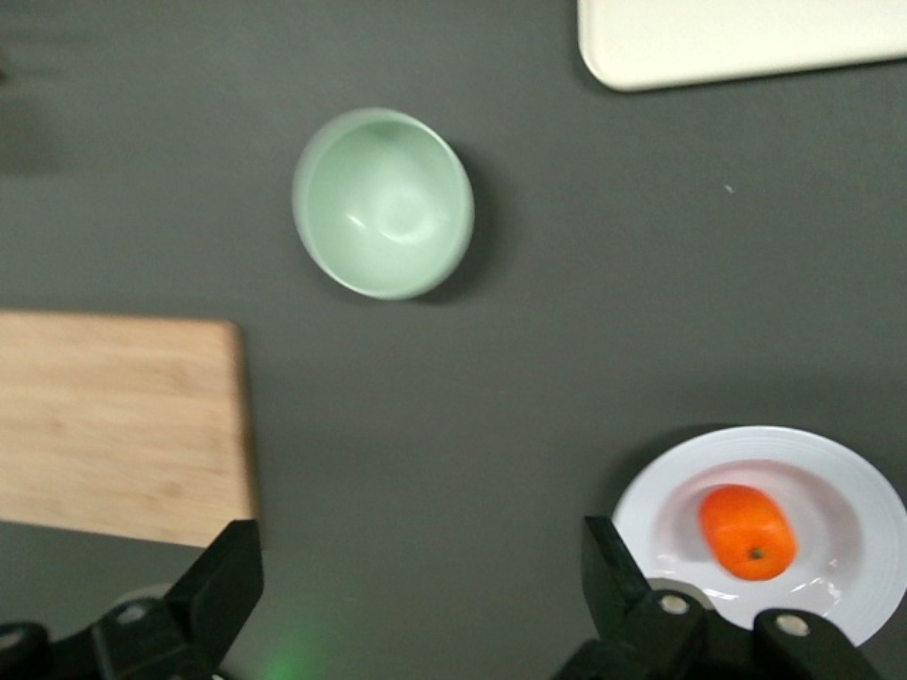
1. What's the sideways correction so the jaws line up with the orange?
A: 22.5 centimetres left B: 22.5 centimetres right
B
2. Looking at the image, is the plate at (845,577) situated on the gripper's left or right?
A: right B: left
A
3. How far must I push the gripper forward so the fingertips line up with the orange?
A: 23.3 centimetres B: 10.9 centimetres C: 2.4 centimetres D: 5.1 centimetres
A
4. In the hand cam, gripper up or down to aim squarely at the plate at (845,577)?
A: up B: down
B
